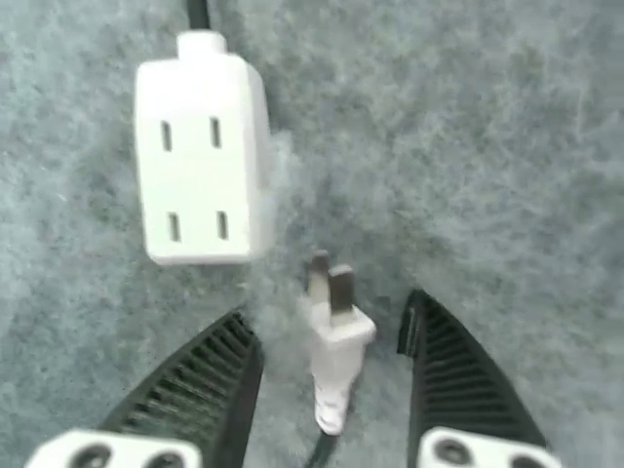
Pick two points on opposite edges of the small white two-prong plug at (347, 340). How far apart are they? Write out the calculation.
Real span ~ 1.7 cm
Edge pixels: (309, 345), (372, 338)
Span in the image = sqrt((372 - 309)**2 + (345 - 338)**2) = 63 px
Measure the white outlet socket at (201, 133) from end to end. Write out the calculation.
Real span ~ 5.7 cm
Edge pixels: (198, 31), (207, 264)
Span in the image = sqrt((207 - 198)**2 + (264 - 31)**2) = 233 px
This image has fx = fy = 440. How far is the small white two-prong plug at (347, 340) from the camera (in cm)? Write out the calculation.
Depth = focal length * real span / span in the image = 440 * 1.7 / 63 = 11.9 cm
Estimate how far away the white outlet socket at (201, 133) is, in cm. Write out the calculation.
Depth = focal length * real span / span in the image = 440 * 5.7 / 233 = 10.8 cm
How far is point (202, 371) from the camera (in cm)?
9.9
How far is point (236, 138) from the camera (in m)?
0.10
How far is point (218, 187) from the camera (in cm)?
10.4
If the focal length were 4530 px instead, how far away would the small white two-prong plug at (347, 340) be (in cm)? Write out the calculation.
Depth = focal length * real span / span in the image = 4530 * 1.7 / 63 = 122.2 cm
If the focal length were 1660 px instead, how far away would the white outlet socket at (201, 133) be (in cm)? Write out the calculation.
Depth = focal length * real span / span in the image = 1660 * 5.7 / 233 = 40.6 cm
